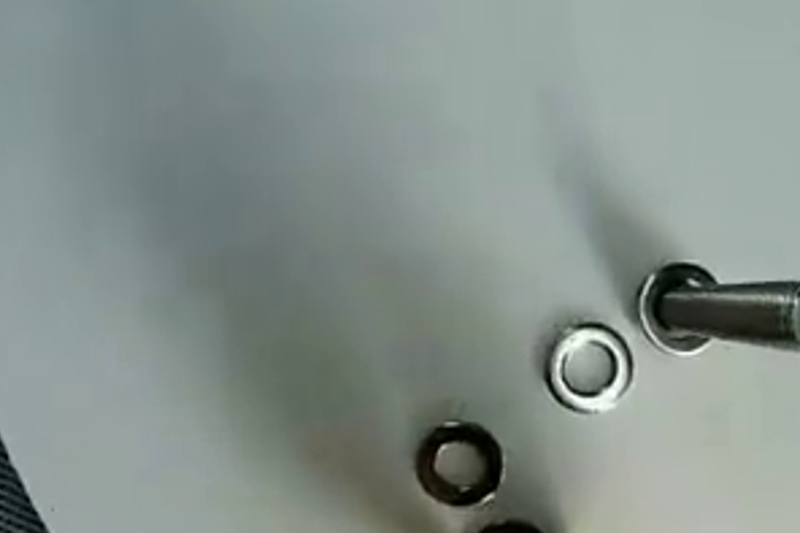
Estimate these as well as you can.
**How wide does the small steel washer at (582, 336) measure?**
around 0.019 meters

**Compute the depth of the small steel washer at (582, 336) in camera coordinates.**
around 0.121 meters

